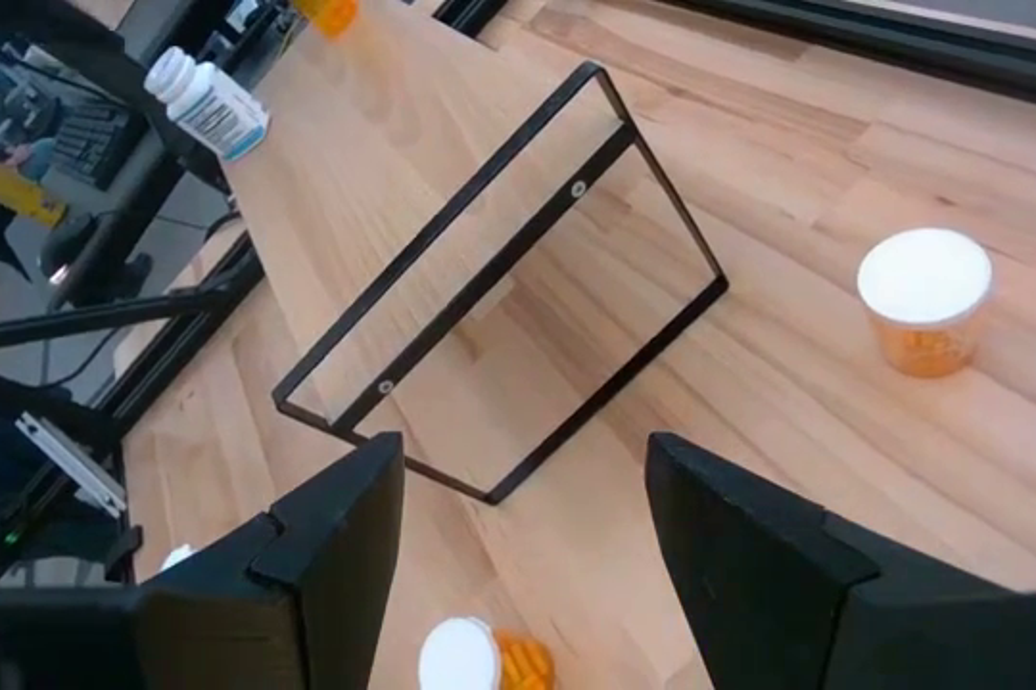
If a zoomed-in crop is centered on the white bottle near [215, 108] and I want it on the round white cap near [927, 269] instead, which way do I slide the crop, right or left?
right
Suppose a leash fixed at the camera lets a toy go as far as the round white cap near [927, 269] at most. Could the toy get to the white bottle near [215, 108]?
no
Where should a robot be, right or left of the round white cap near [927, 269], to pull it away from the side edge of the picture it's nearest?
left
